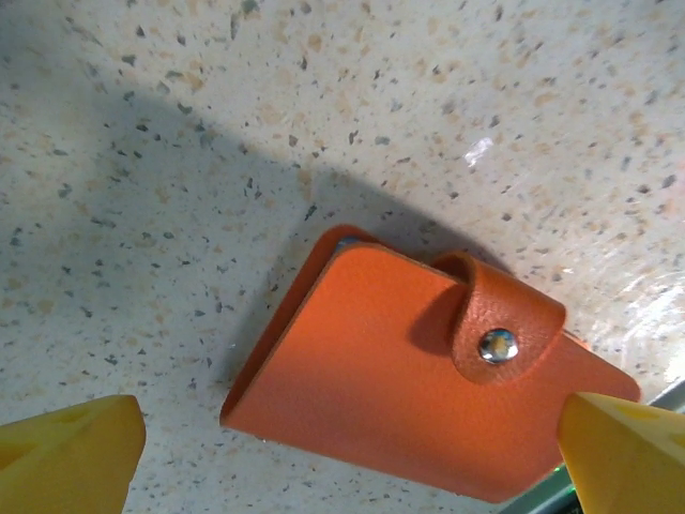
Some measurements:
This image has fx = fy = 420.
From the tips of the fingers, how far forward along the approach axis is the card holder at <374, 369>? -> Looks like 0.8 inches.
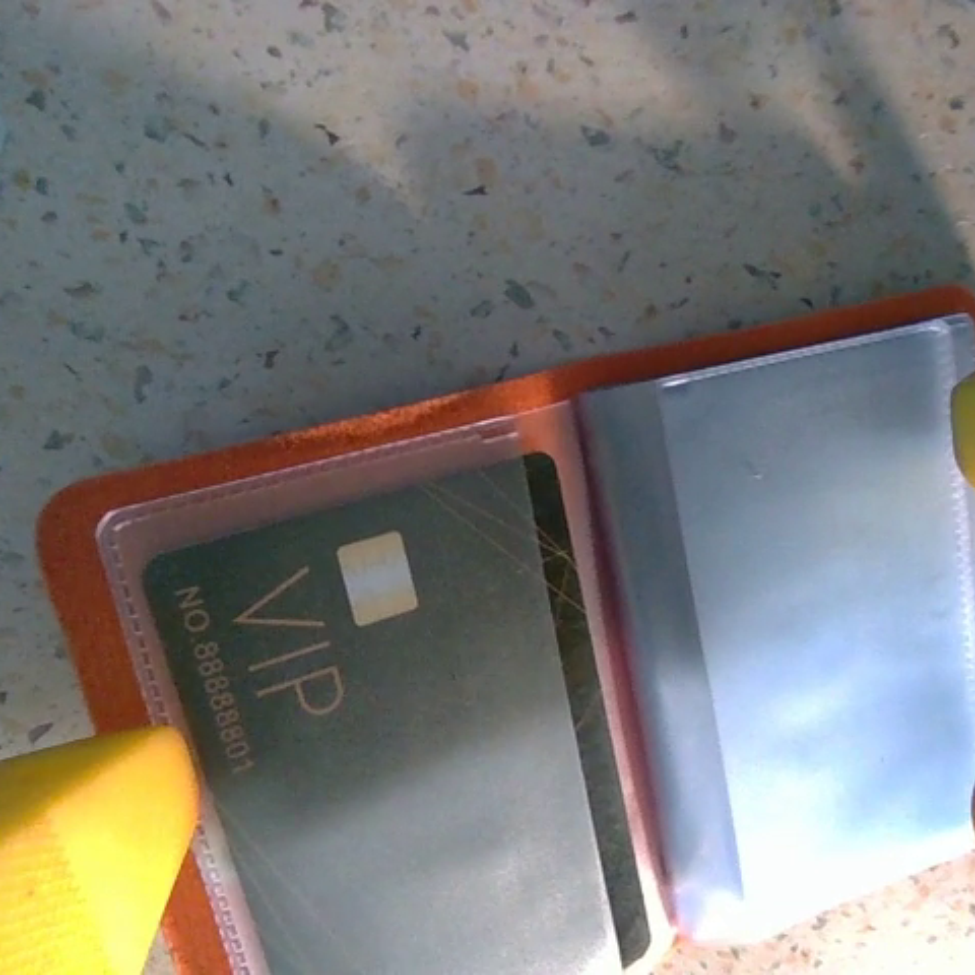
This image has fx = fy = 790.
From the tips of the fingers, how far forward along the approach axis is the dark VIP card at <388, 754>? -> Looks like 0.4 inches.
